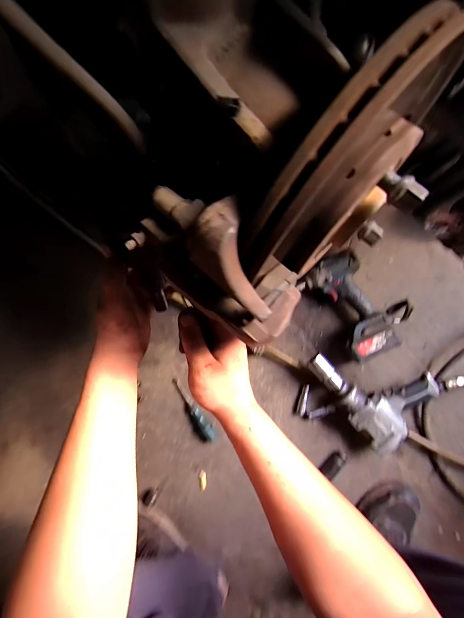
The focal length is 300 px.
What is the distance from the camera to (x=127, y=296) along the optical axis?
13.16 inches

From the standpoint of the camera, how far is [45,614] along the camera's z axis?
23.4 cm

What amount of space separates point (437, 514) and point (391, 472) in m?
0.14

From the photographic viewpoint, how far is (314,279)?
66.6 cm

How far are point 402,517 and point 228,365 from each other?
1.967ft

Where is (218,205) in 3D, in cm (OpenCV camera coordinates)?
(-0.8, -6.2, 17.7)

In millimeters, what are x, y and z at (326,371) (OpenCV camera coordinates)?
(203, 134, 636)

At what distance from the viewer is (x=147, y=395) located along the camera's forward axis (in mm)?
717

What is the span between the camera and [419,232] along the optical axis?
723 millimetres

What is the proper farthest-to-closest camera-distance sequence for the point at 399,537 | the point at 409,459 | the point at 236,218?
the point at 409,459 > the point at 399,537 > the point at 236,218

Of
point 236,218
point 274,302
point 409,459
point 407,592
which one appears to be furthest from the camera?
point 409,459

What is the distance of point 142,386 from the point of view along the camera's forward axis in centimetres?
71.8

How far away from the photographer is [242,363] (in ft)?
1.13

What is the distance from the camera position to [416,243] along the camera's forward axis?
722 millimetres

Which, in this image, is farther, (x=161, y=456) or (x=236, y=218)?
(x=161, y=456)

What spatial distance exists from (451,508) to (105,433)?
80.6 cm

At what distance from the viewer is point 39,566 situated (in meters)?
0.25

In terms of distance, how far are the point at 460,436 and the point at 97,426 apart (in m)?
0.82

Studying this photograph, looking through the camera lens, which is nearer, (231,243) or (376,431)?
(231,243)

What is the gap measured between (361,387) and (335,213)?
60.6 cm

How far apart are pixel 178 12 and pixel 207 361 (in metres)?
0.27

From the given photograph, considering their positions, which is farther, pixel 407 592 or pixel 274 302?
pixel 407 592

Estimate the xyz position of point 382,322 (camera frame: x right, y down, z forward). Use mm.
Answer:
(316, 28, 625)
